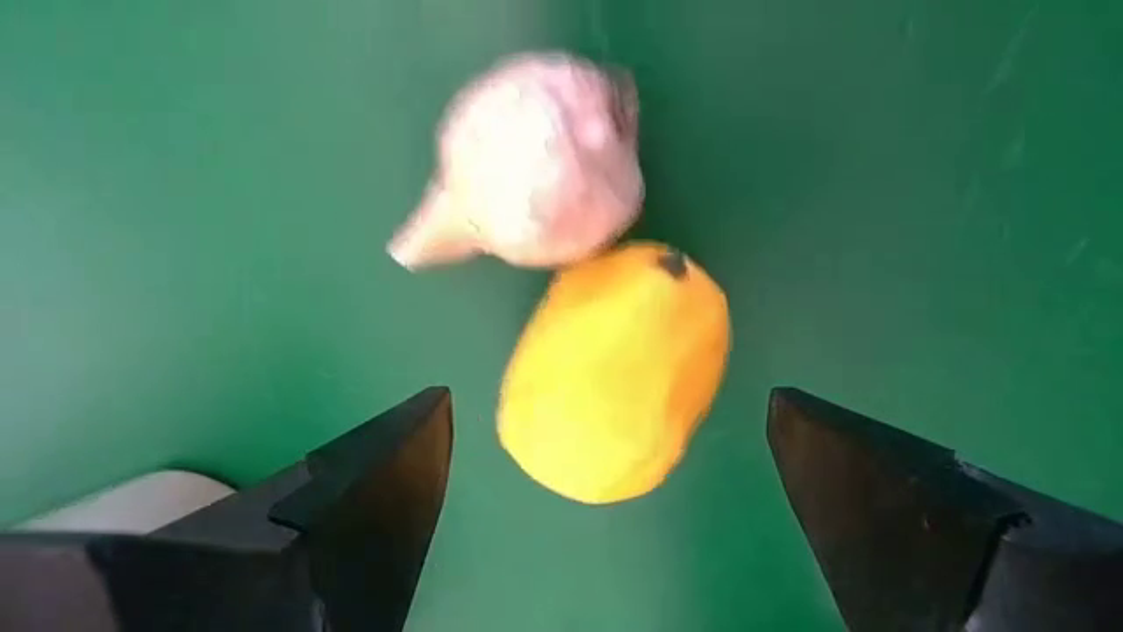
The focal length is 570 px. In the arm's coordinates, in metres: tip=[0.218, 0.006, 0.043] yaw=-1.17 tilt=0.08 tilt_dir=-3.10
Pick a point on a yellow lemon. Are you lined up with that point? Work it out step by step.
Yellow lemon: pixel (615, 373)
Where the gripper would land: (616, 400)
Gap right in the image ≈ 0.000 m
Gap up in the image ≈ 0.005 m
Image right, in the arm's axes = (cos(yaw), sin(yaw)) = (cos(-1.17), sin(-1.17)) = (0.390, -0.921)
Image up, in the arm's axes = (-sin(yaw), cos(yaw)) = (0.921, 0.390)
Move = gap right × image right + gap up × image up = 0.000 × (0.390, -0.921) + 0.005 × (0.921, 0.390) = (0.005, 0.002) m
Goal = tip + move = (0.218, 0.006) + (0.005, 0.002) = (0.223, 0.008) m
Distance to move = √(0.005² + 0.002²) = 0.005 m
Lined up (within 0.02 m)? 0.005 < 0.02, so yes
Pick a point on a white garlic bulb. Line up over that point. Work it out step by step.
White garlic bulb: pixel (527, 167)
Where the gripper would land: (616, 400)
Gap right in the image ≈ -0.017 m
Gap up in the image ≈ 0.045 m
Image right, in the arm's axes = (cos(yaw), sin(yaw)) = (cos(-1.17), sin(-1.17)) = (0.390, -0.921)
Image up, in the arm's axes = (-sin(yaw), cos(yaw)) = (0.921, 0.390)
Move = gap right × image right + gap up × image up = -0.017 × (0.390, -0.921) + 0.045 × (0.921, 0.390) = (0.035, 0.033) m
Goal = tip + move = (0.218, 0.006) + (0.035, 0.033) = (0.253, 0.039) m
Distance to move = √(0.035² + 0.033²) = 0.048 m
Already lined up (within 0.02 m)? 0.048 ≥ 0.02, so no
